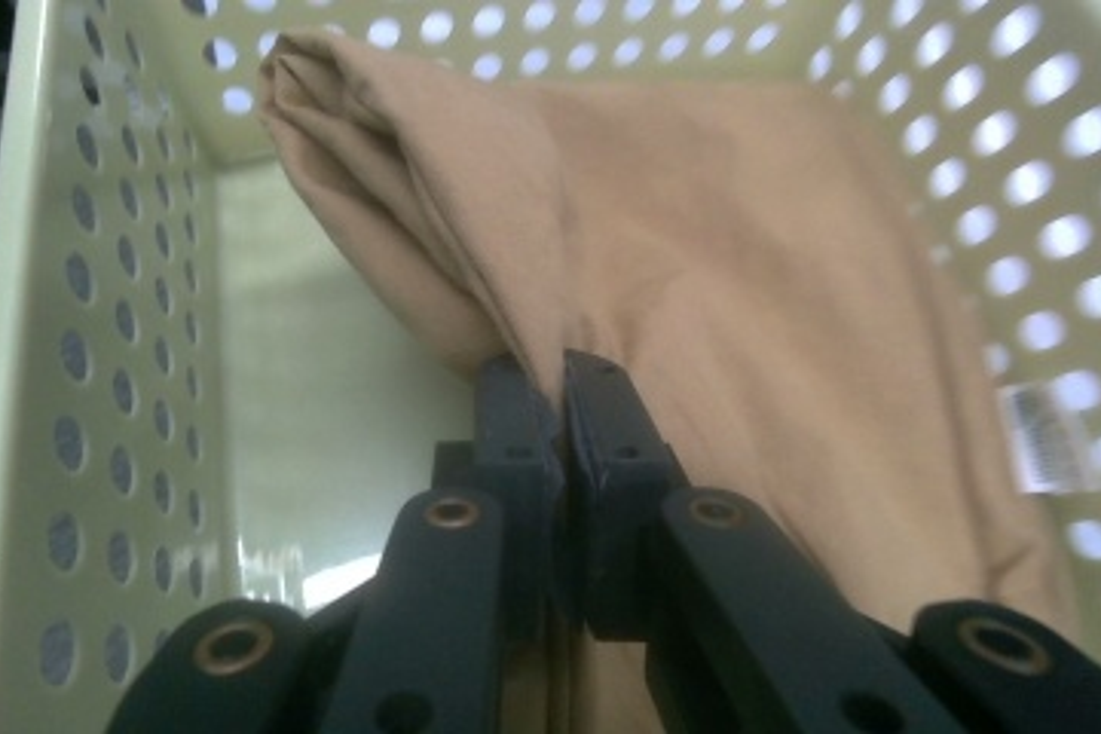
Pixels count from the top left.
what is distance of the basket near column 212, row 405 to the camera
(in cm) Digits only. 16.7
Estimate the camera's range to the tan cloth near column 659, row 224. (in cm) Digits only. 17.3
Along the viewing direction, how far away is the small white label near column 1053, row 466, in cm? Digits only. 14.8
